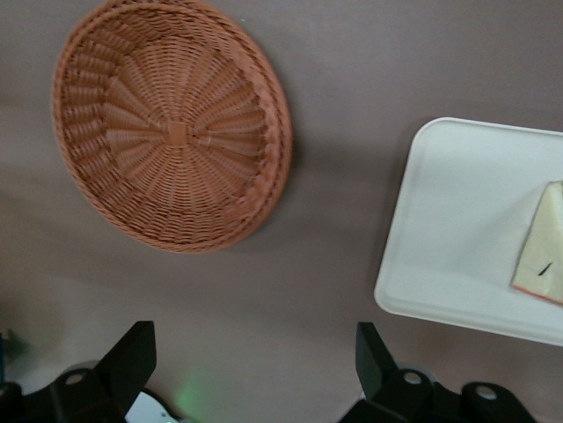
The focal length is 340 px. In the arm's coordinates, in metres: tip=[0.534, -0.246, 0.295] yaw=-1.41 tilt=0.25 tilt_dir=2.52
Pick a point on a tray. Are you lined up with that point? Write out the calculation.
Tray: at (457, 229)
Where the gripper would land: (313, 180)
Error right in the picture ≈ 0.182 m
Error up in the picture ≈ -0.058 m
Picture right, in the arm's axes = (cos(yaw), sin(yaw)) = (cos(-1.41), sin(-1.41)) = (0.160, -0.987)
Picture up, in the arm's axes = (-sin(yaw), cos(yaw)) = (0.987, 0.160)
Move = error right × picture right + error up × picture up = 0.182 × (0.160, -0.987) + (-0.058) × (0.987, 0.160) = (-0.028, -0.189) m
Goal = tip + move = (0.534, -0.246) + (-0.028, -0.189) = (0.506, -0.435) m
Distance to move = √((-0.028)² + (-0.189)²) = 0.191 m
Lined up (within 0.02 m)? 0.191 ≥ 0.02, so no
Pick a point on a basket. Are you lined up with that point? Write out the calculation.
Basket: at (171, 132)
Where the gripper would land: (313, 180)
Error right in the picture ≈ -0.178 m
Error up in the picture ≈ 0.059 m
Picture right, in the arm's axes = (cos(yaw), sin(yaw)) = (cos(-1.41), sin(-1.41)) = (0.160, -0.987)
Picture up, in the arm's axes = (-sin(yaw), cos(yaw)) = (0.987, 0.160)
Move = error right × picture right + error up × picture up = -0.178 × (0.160, -0.987) + 0.059 × (0.987, 0.160) = (0.030, 0.185) m
Goal = tip + move = (0.534, -0.246) + (0.030, 0.185) = (0.564, -0.061) m
Distance to move = √(0.030² + 0.185²) = 0.187 m
Lined up (within 0.02 m)? 0.187 ≥ 0.02, so no
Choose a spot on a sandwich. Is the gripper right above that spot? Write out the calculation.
Sandwich: at (544, 256)
Where the gripper would land: (313, 180)
Error right in the picture ≈ 0.279 m
Error up in the picture ≈ -0.081 m
Picture right, in the arm's axes = (cos(yaw), sin(yaw)) = (cos(-1.41), sin(-1.41)) = (0.160, -0.987)
Picture up, in the arm's axes = (-sin(yaw), cos(yaw)) = (0.987, 0.160)
Move = error right × picture right + error up × picture up = 0.279 × (0.160, -0.987) + (-0.081) × (0.987, 0.160) = (-0.035, -0.288) m
Goal = tip + move = (0.534, -0.246) + (-0.035, -0.288) = (0.499, -0.534) m
Distance to move = √((-0.035)² + (-0.288)²) = 0.290 m
Lined up (within 0.02 m)? 0.290 ≥ 0.02, so no
